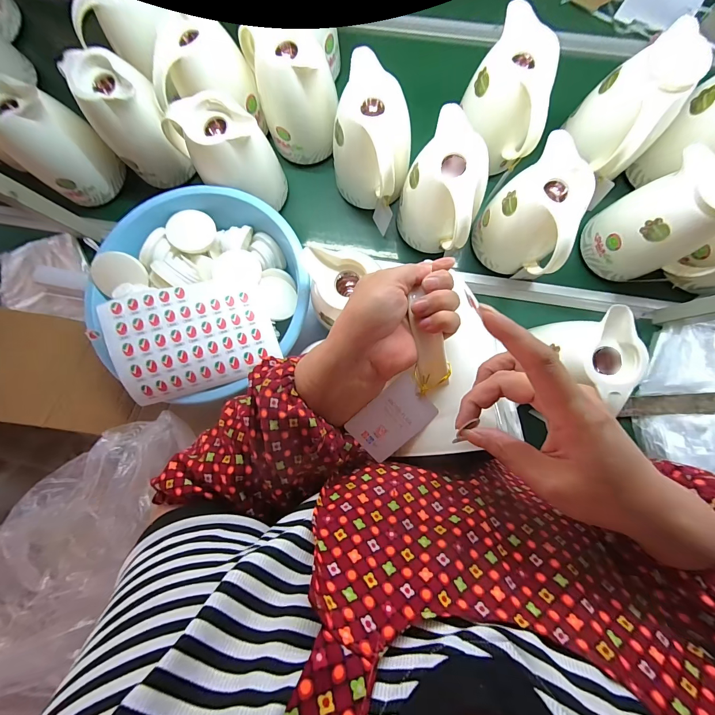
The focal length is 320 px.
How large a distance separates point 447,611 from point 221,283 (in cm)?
52.0

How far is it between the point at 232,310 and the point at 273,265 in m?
0.153

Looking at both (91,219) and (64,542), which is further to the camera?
(91,219)

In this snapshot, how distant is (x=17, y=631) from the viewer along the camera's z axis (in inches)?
16.18

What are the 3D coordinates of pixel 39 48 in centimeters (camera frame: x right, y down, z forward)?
(-75.6, -73.4, 77.1)

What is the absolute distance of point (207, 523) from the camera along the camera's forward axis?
10.00 inches

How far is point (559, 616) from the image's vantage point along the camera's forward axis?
0.196m

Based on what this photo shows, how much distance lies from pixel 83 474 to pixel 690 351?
42.67 inches

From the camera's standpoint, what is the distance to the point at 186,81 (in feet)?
1.799

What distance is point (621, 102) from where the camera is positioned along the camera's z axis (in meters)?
0.523

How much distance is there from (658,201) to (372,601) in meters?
0.706

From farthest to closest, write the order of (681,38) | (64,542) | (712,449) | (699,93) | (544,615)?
(712,449)
(699,93)
(681,38)
(64,542)
(544,615)

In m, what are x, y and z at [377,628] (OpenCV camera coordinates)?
(0.011, 0.146, 0.175)

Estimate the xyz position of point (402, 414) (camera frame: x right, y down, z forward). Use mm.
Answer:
(39, 49, 280)

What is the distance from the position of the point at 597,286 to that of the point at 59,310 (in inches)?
43.75

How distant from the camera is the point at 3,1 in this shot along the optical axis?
2.284ft

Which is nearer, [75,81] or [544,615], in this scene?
[544,615]

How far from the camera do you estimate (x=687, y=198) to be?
0.486 meters

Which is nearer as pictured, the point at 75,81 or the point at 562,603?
the point at 562,603

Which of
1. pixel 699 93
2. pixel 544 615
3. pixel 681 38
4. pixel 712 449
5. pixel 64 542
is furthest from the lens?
pixel 712 449

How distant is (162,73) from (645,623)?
879mm

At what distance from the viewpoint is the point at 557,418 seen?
0.192 metres

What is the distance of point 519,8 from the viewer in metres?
0.495
